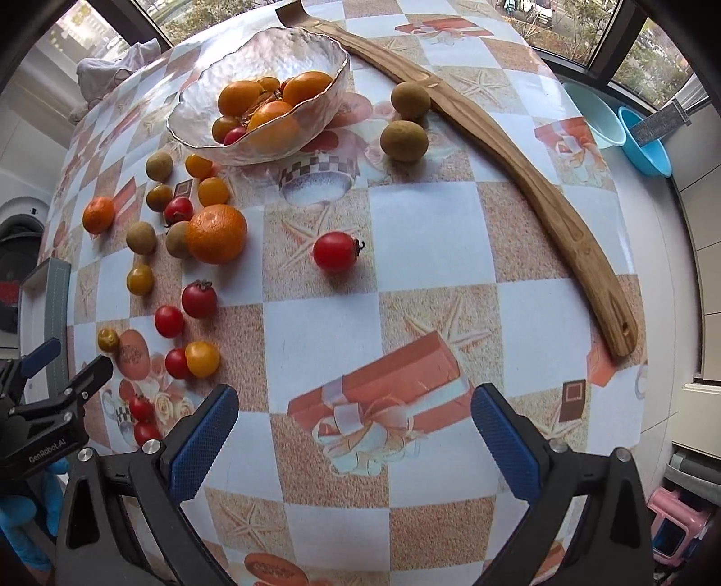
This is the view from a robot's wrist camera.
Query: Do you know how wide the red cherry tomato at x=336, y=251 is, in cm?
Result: Approximately 2.3 cm.
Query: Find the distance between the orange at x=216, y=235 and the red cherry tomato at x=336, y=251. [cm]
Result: Approximately 6.7 cm.
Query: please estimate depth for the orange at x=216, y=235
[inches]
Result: Approximately 5.3 in.
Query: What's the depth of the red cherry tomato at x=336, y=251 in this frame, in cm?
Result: Approximately 13.6 cm.
